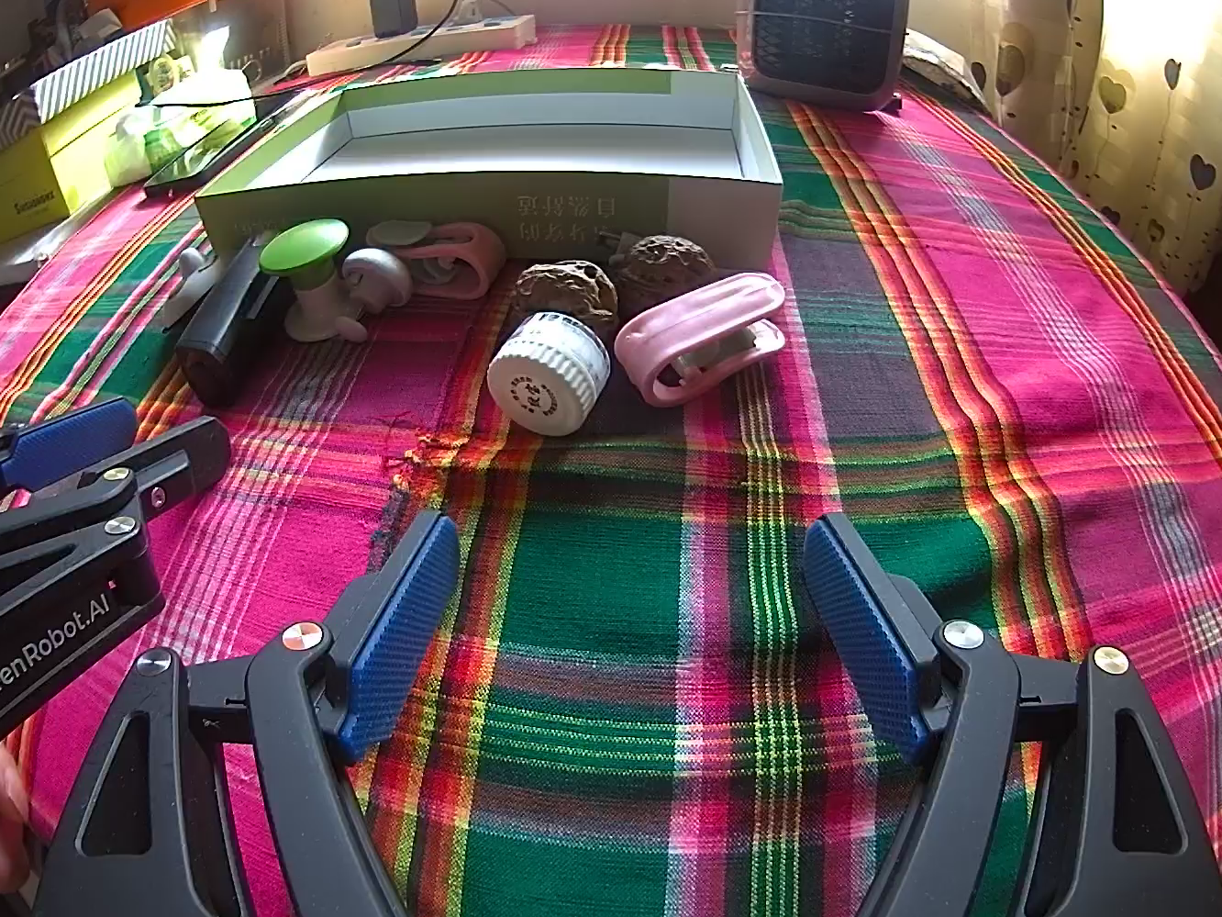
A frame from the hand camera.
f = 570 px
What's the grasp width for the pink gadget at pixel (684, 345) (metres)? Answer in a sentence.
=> The span of the pink gadget at pixel (684, 345) from edge to edge is 0.025 m.
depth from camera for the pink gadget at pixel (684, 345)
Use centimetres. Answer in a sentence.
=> Seen from the camera, the pink gadget at pixel (684, 345) lies at a depth of 14.0 cm.
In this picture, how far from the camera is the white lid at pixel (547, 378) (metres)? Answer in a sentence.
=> The white lid at pixel (547, 378) lies at roughly 0.129 m from the camera.
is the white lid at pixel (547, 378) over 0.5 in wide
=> Yes.
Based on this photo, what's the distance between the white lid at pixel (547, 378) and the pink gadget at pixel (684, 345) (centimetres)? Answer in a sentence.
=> The straight-line distance between the white lid at pixel (547, 378) and the pink gadget at pixel (684, 345) is 3.5 cm.
